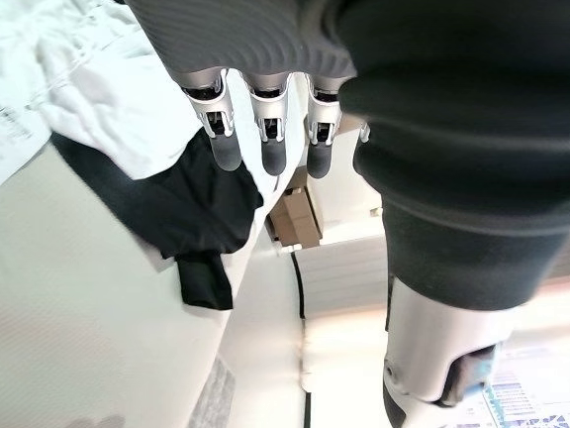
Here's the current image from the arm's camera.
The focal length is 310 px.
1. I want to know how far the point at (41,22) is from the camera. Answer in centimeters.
25.8 centimeters, roughly.
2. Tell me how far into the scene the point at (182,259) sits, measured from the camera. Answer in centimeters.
It's about 35.0 centimeters away.
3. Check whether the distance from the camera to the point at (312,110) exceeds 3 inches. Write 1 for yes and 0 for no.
1
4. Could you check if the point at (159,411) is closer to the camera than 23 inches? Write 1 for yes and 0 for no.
1
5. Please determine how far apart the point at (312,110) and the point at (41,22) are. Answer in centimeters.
The distance is about 25.6 centimeters.
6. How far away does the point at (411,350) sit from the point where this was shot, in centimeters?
It's roughly 6.9 centimeters from the lens.
